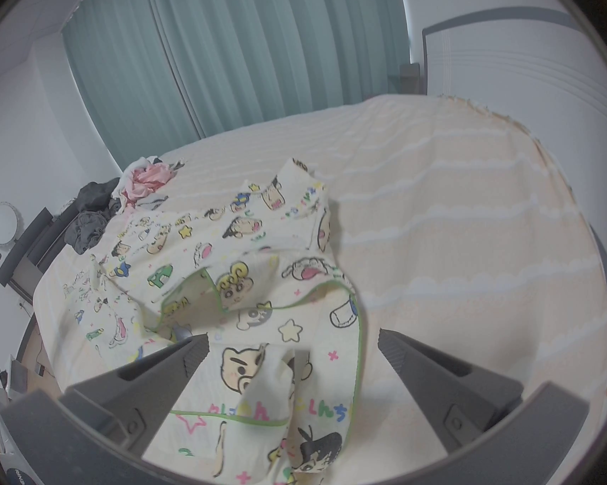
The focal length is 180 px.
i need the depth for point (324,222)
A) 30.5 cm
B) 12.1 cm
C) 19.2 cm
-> C
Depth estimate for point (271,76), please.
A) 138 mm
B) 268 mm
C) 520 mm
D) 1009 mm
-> D
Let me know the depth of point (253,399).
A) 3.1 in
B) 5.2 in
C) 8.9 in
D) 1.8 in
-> A
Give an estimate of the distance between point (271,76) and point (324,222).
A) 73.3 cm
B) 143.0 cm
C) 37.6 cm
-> B
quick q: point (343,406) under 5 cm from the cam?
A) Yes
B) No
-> B
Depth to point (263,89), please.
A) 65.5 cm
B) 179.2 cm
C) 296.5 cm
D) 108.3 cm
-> D
